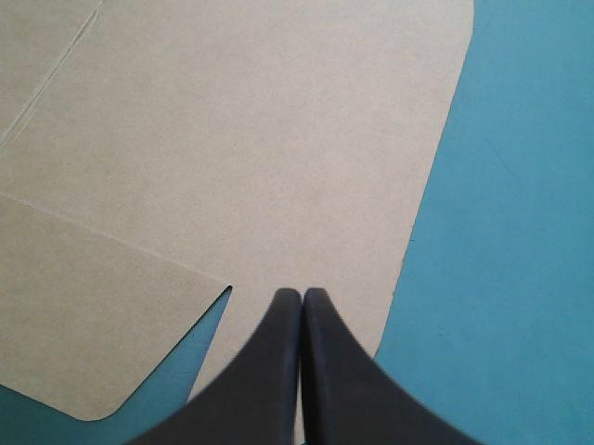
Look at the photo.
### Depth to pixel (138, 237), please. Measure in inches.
11.7 in.

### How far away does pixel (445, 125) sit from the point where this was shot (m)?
0.365 m.

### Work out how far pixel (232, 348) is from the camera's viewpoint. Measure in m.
0.277 m.

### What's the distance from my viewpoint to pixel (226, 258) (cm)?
29.9 cm.

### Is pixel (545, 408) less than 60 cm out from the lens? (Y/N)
Y.

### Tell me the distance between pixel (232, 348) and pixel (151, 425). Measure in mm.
59 mm.

